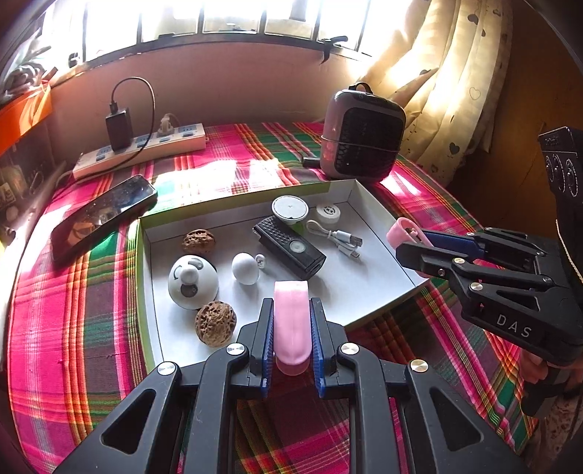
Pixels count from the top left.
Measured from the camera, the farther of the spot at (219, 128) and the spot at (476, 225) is the spot at (219, 128).
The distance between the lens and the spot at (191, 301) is 14.9 centimetres.
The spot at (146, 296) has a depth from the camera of 14.1 centimetres.
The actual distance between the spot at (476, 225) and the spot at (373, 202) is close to 27.1 centimetres.
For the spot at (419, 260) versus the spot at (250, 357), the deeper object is the spot at (419, 260).
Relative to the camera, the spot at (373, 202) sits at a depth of 24.0 centimetres.
